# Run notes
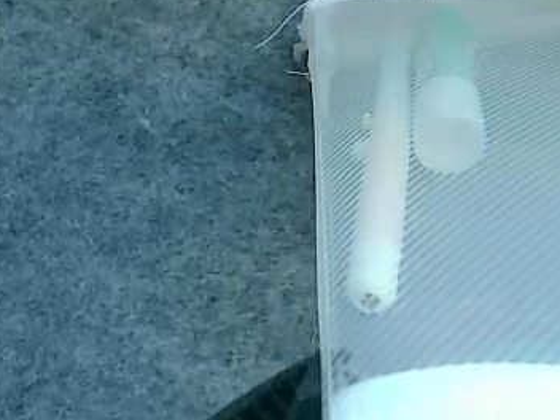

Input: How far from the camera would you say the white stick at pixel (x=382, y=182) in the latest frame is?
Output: Approximately 10.0 inches.
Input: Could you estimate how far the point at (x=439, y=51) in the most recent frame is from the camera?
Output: Approximately 11.4 inches.
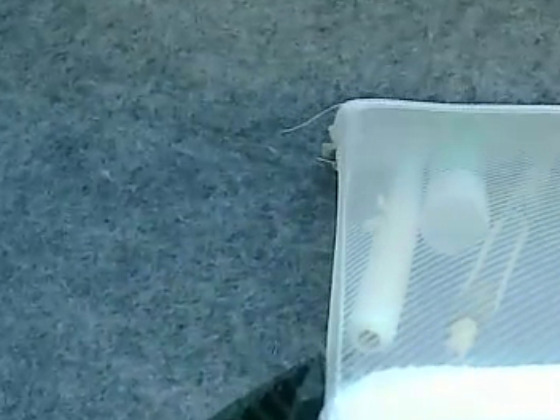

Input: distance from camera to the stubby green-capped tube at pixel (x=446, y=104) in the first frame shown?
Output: Approximately 10.7 inches.
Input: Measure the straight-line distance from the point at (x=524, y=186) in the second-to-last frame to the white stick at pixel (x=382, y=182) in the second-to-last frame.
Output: Approximately 1.9 inches.
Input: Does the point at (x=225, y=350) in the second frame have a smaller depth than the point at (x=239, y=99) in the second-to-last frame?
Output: Yes.
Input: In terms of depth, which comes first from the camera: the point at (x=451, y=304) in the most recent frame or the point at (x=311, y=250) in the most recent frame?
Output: The point at (x=451, y=304) in the most recent frame.
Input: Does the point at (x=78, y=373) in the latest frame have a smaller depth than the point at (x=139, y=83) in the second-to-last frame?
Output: Yes.
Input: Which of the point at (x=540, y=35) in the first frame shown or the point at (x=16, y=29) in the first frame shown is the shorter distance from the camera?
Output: The point at (x=540, y=35) in the first frame shown.
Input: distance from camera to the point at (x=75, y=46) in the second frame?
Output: Approximately 12.5 inches.
